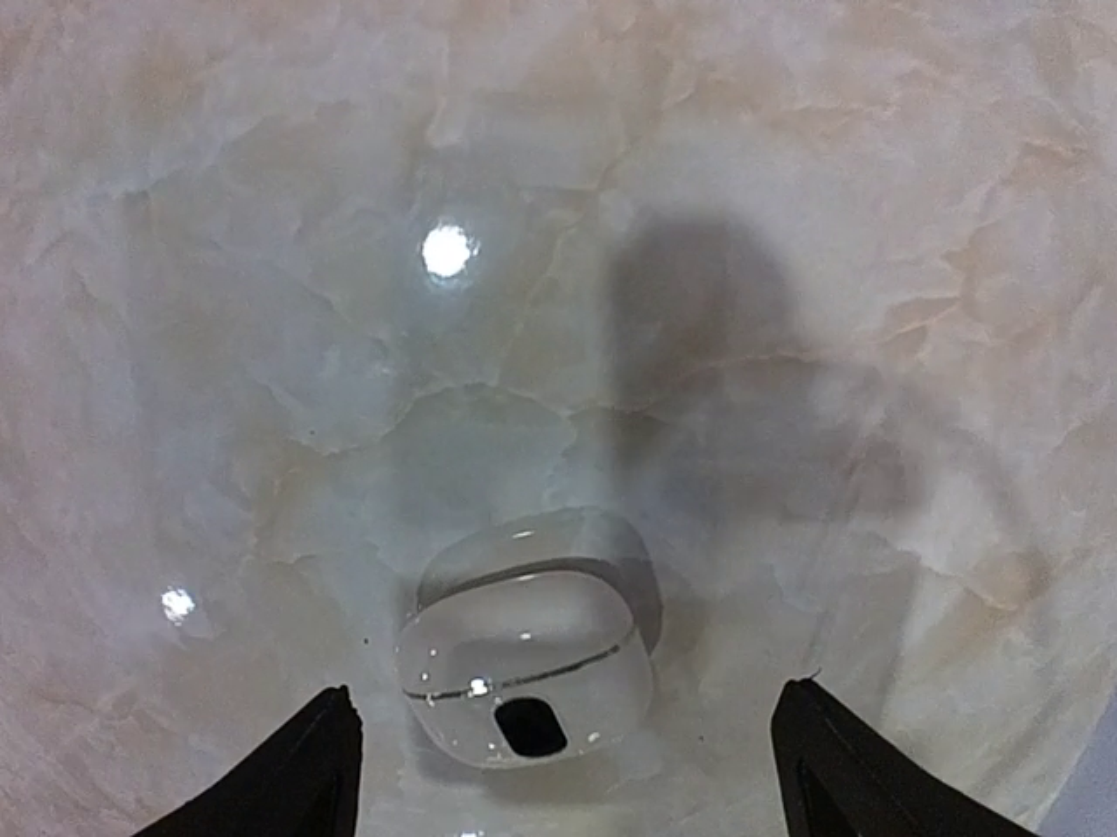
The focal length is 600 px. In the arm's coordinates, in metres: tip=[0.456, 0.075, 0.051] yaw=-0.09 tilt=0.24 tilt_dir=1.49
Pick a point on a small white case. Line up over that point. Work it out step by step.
Small white case: pixel (524, 672)
Spot straight below the gripper: (566, 648)
Gap right in the image ~ -0.009 m
Gap up in the image ~ -0.004 m
Image right, in the arm's axes = (cos(yaw), sin(yaw)) = (cos(-0.09), sin(-0.09)) = (0.996, -0.090)
Image up, in the arm's axes = (-sin(yaw), cos(yaw)) = (0.090, 0.996)
Move = gap right * image right + gap up * image up = -0.009 * (0.996, -0.090) + (-0.004) * (0.090, 0.996) = (-0.009, -0.003) m
Goal = tip + move = (0.456, 0.075) + (-0.009, -0.003) = (0.447, 0.072) m
Length of the move = sqrt((-0.009)**2 + (-0.003)**2) = 0.009 m
Already lined up (within 0.02 m)? 0.009 < 0.02, so yes
